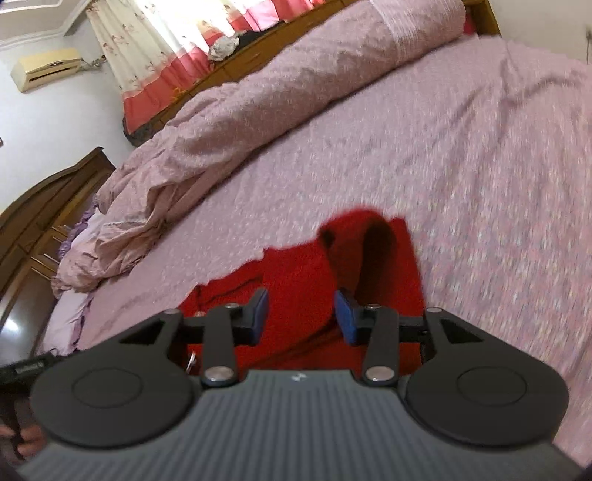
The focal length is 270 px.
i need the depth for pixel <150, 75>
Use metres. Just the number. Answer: 2.073
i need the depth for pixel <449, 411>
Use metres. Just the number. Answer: 0.039
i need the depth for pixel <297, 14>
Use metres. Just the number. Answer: 1.911
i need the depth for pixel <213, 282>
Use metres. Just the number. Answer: 0.391
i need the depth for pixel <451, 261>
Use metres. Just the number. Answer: 0.209
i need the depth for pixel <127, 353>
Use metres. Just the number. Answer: 0.056
